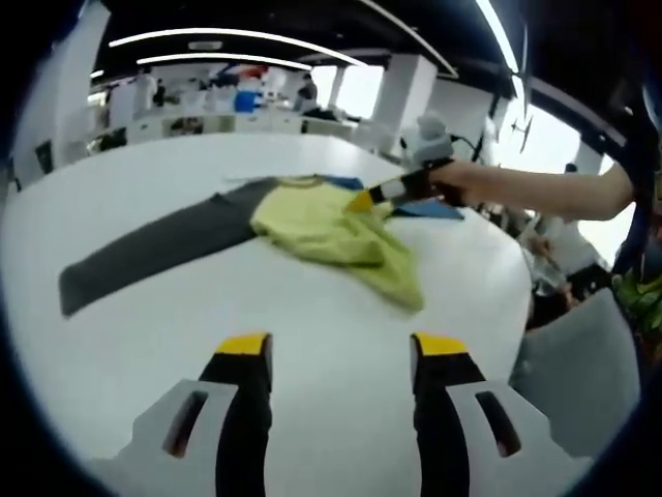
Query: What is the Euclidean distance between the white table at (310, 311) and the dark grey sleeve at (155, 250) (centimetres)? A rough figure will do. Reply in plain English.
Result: Around 22 cm.
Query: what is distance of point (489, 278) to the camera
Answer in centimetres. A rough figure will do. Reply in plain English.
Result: Somewhere near 35 cm.
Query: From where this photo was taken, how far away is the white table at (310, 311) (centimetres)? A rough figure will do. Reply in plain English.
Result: About 21 cm.
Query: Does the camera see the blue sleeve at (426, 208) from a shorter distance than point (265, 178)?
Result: no
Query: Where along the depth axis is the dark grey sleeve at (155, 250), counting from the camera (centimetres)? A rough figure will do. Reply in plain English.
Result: I'd say 21 cm.
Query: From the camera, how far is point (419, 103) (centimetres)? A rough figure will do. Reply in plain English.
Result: Close to 361 cm.
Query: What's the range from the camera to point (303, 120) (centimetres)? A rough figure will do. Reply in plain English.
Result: The camera is 242 cm from point (303, 120).
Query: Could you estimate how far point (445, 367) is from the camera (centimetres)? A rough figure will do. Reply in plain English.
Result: 7 cm from the camera.
